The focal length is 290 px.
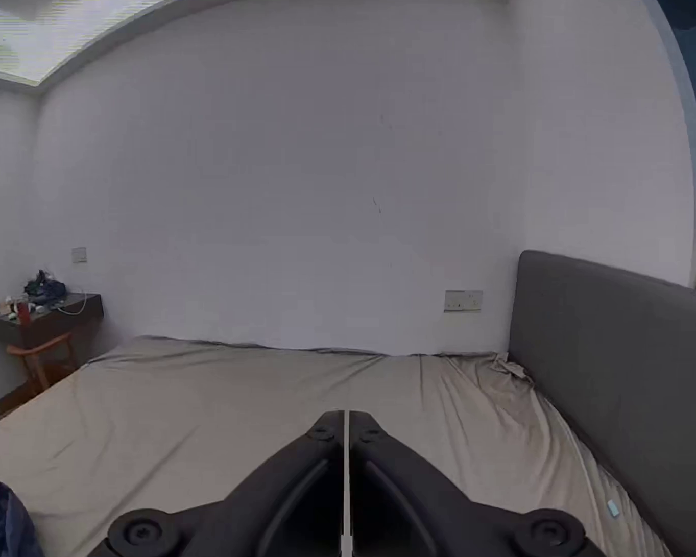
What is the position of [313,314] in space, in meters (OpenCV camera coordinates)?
(-0.154, 0.160, 1.271)

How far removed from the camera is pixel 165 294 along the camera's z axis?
4.269ft

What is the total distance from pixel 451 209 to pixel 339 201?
1.538ft

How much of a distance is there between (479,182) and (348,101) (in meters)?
0.655

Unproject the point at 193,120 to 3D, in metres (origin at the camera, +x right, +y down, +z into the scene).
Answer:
(-0.728, -0.762, 1.134)

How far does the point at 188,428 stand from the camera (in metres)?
0.696

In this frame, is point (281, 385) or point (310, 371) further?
point (310, 371)

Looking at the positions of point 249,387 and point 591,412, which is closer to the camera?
point 591,412

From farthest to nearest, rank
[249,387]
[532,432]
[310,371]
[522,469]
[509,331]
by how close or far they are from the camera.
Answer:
[509,331], [310,371], [249,387], [532,432], [522,469]

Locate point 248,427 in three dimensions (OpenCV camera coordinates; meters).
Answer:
(-0.292, 0.432, 0.742)

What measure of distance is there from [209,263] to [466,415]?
1224 mm

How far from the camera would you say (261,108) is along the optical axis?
1.115m

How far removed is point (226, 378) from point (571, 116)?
1.626 m

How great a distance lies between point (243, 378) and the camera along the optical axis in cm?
102.1

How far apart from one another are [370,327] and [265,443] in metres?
0.706

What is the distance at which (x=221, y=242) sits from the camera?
48.58 inches

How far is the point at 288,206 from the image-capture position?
46.87 inches

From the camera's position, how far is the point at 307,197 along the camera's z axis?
1.180 meters

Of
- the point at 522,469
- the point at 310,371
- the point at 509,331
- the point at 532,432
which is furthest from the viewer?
the point at 509,331

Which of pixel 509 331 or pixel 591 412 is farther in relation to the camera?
pixel 509 331

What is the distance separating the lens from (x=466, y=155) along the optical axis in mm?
1107

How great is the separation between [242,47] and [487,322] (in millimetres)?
1752

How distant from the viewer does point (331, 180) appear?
116.3 centimetres
